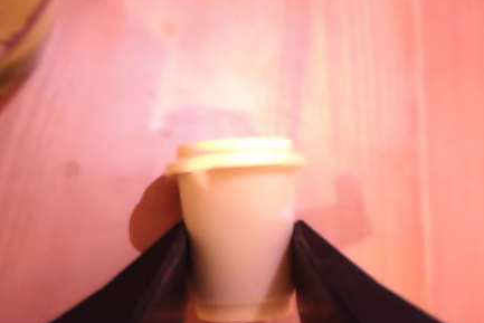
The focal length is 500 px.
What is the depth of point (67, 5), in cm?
15.7
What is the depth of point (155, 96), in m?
0.155
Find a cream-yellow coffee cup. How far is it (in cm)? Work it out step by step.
Location: (235, 193)
Edges: (233, 151), (258, 320)
Size in pixels = √((258 - 233)² + (320 - 151)²) = 171 px
Physical size ≈ 3.8 cm
Distance = focal length · physical size / size in pixels = 500 · 3.8 / 171 = 11.1 cm
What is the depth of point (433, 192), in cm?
17.6
